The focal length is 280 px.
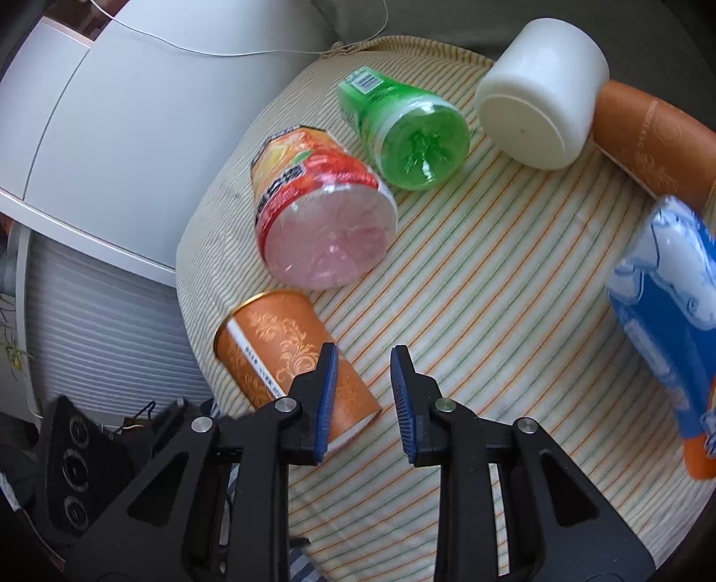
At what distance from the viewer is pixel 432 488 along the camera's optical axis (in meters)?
0.116

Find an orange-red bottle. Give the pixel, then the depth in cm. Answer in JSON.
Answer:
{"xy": [322, 224], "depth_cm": 13.7}

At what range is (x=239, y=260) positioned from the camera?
27.6 cm

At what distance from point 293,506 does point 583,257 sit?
252 millimetres

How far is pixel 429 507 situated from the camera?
0.368ft

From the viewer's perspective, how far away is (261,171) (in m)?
0.159

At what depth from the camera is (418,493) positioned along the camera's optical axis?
0.389 ft

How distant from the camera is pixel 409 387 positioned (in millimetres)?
90

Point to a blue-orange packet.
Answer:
[667, 314]

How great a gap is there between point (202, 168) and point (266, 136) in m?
0.175

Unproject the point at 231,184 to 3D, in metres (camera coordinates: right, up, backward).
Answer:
(-0.188, 0.145, -0.356)

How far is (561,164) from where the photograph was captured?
0.114m

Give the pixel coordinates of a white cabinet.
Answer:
(112, 112)

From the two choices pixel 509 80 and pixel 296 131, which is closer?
pixel 509 80

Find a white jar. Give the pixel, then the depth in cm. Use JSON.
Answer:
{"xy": [542, 90], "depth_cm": 8.4}

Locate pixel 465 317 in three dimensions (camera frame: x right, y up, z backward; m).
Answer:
(0.058, -0.019, -0.142)

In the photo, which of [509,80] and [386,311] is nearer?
[509,80]

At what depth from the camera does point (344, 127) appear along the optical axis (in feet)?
0.837

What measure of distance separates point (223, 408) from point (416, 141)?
0.909 ft

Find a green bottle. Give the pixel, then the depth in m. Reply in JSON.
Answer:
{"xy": [403, 134], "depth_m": 0.136}

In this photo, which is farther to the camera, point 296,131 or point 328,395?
point 296,131

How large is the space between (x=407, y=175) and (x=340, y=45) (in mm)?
407
